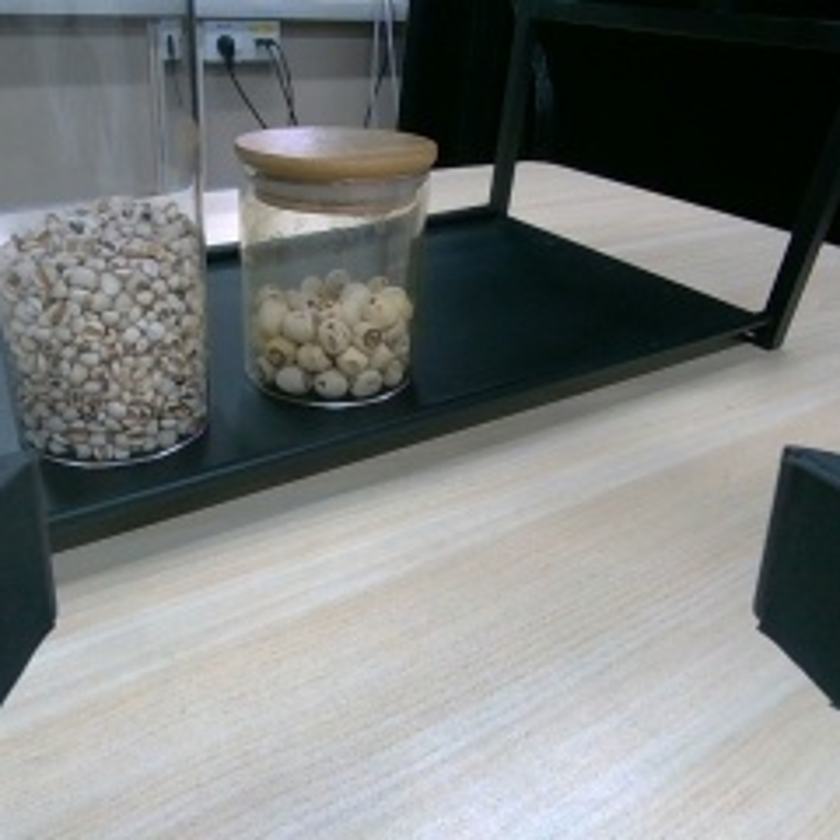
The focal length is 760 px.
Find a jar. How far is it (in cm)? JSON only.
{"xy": [334, 180], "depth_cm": 25.4}
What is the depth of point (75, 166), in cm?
19.9
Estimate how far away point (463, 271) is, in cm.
44.5
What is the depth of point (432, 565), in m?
0.224
